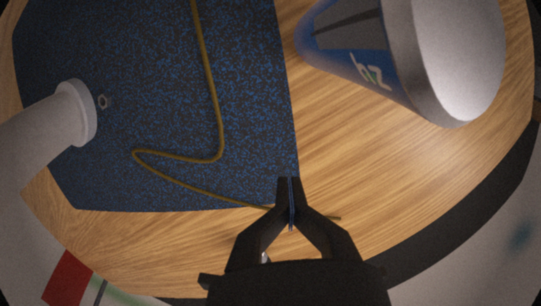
Looking at this photo, what's the depth of the nut at <102, 101>?
Its depth is about 14.5 cm.
Report the depth value at the spot at <171, 281>.
Maybe 39.4 cm.
From this vantage point, how far off is the can at <411, 51>?
The can at <411, 51> sits about 2.3 cm away.
Would the spot at <246, 206> be farther from the viewpoint than the spot at <149, 138>? (Y/N)
Y.
Under 11 cm from the camera, the spot at <312, 67>? (Y/N)
N.
